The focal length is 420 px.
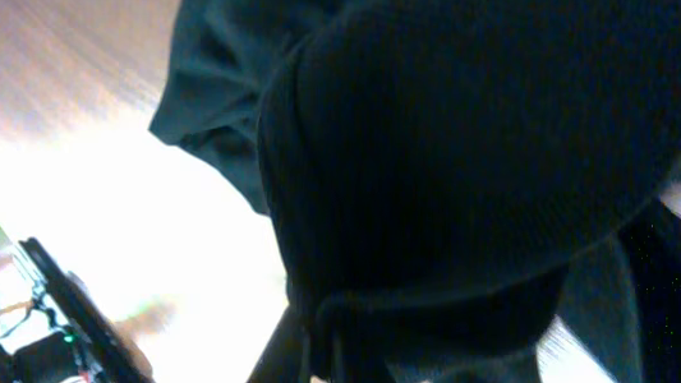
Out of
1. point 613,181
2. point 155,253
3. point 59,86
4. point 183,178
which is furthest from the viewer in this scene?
point 59,86

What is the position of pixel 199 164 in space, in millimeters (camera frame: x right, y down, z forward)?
(-123, -24, 356)

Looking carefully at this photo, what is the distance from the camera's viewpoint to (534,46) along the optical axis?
0.446ft

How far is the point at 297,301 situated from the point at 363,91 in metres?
0.069

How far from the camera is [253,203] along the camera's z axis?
0.309 m

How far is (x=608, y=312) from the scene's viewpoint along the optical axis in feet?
0.587

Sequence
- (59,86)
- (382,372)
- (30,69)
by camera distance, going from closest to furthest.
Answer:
(382,372), (59,86), (30,69)

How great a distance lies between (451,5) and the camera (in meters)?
0.140

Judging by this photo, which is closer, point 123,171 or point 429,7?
point 429,7

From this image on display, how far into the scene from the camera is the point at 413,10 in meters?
0.138

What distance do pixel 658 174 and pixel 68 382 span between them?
0.621 meters

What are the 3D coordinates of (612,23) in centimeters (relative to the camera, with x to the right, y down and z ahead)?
(8.8, -5.4, 13.6)

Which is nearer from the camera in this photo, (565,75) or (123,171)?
(565,75)

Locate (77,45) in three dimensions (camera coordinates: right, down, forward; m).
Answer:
(-0.288, -0.160, 0.431)

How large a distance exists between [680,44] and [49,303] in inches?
26.75

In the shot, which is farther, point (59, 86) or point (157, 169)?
point (59, 86)

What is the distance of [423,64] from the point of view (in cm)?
13.5

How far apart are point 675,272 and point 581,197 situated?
0.068 m

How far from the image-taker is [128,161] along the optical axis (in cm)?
42.0

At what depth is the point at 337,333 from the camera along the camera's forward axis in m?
0.077

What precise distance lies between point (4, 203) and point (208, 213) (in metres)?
0.536

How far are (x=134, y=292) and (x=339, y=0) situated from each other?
40.8cm

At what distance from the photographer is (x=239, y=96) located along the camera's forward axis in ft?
0.817
